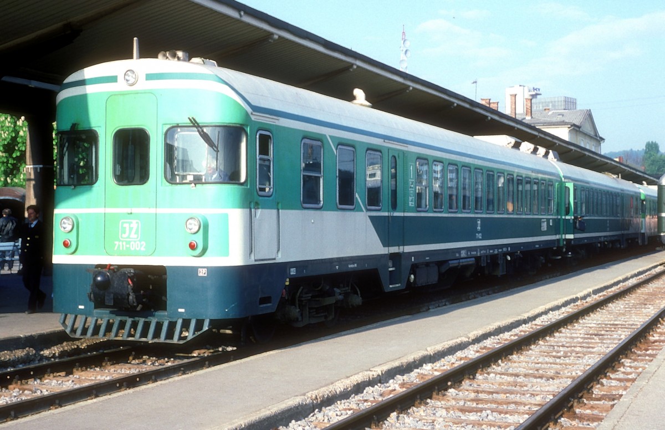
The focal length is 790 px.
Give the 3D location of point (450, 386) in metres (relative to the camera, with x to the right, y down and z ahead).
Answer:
(1.21, 1.76, 8.16)

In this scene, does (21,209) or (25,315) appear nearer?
(25,315)

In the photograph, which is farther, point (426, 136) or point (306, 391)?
point (426, 136)

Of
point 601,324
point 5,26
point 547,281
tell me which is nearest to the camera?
point 5,26

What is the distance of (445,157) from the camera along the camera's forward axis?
15484 millimetres

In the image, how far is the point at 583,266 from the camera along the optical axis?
28531 mm

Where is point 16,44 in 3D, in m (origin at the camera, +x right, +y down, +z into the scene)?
(-4.41, -2.38, 11.10)

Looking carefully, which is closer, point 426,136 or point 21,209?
point 426,136

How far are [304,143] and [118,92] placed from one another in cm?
244

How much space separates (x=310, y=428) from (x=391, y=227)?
705cm

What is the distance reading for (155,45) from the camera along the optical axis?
43.9ft

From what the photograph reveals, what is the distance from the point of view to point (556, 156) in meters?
27.7

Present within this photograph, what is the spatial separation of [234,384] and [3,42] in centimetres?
740

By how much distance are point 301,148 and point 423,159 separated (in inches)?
179

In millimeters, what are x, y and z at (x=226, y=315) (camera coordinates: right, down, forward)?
(-1194, 1131, 8984)

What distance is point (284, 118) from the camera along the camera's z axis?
32.8 ft

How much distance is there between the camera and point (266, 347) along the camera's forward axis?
10.4 metres

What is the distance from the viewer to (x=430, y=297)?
1730cm

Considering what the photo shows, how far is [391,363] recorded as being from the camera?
8438mm

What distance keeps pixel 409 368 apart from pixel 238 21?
614 centimetres

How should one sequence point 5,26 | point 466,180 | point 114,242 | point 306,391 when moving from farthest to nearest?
point 466,180
point 5,26
point 114,242
point 306,391

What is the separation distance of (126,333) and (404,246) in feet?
18.8

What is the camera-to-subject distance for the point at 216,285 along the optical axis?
8.95 m
